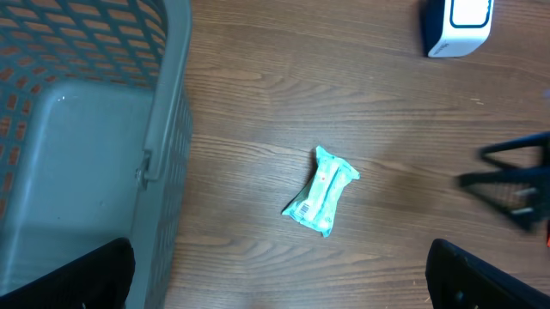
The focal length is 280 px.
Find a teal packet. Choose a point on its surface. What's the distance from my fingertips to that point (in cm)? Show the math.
Where the fingertips would meet: at (273, 254), depth ≈ 9.5 cm
Teal packet: at (312, 207), depth ≈ 44.2 cm
Forward = object depth - fingertip depth = 44.2 - 9.5 = 34.7 cm
Right of the fingertips ≈ 5.7 cm
Down from the fingertips ≈ 4.8 cm
Distance = √(forward² + right² + down²) = √(34.7² + 5.7² + 4.8²) = 35.5 cm
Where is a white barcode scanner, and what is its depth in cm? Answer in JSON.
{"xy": [455, 18], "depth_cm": 46.6}
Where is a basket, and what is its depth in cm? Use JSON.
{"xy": [96, 114], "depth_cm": 44.9}
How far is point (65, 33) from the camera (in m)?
0.30
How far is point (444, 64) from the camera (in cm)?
53.0
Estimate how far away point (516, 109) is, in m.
0.53
